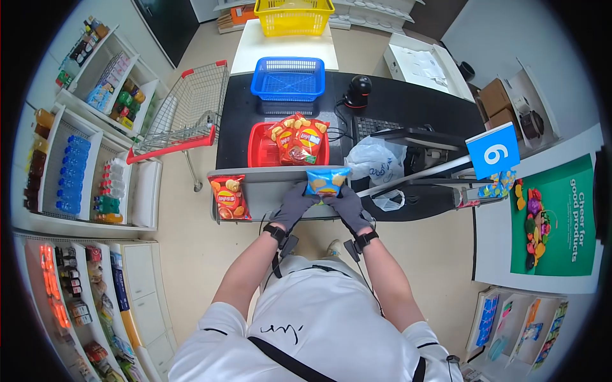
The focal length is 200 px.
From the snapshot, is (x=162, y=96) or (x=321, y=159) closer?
(x=321, y=159)

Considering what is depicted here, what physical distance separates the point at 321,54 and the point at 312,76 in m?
0.176

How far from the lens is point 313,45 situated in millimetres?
842

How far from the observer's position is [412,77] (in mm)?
1049

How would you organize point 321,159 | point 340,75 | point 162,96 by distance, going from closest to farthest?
point 321,159 < point 340,75 < point 162,96

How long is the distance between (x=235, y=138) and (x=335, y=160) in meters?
0.431

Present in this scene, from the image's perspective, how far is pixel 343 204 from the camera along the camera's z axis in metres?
0.585

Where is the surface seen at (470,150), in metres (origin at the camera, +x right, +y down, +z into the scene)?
(0.426, -0.118, 0.381)

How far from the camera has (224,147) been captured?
2.450 ft

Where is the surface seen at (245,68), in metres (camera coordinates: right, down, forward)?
(-0.325, -0.628, 0.784)

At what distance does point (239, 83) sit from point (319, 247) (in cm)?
123.2

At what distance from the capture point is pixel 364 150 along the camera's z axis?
68.4 centimetres

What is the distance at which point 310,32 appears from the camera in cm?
83.1

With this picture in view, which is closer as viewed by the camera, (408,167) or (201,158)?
(408,167)

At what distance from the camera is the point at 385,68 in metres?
1.273

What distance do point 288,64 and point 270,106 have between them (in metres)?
0.247

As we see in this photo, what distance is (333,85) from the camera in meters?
0.833

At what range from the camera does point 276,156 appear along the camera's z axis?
28.99 inches

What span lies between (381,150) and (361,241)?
14.10 inches

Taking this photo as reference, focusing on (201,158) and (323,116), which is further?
(201,158)

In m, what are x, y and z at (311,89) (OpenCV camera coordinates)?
(0.006, -0.471, 0.785)

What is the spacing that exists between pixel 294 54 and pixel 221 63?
0.589 metres

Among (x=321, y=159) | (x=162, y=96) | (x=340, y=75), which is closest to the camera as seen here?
(x=321, y=159)
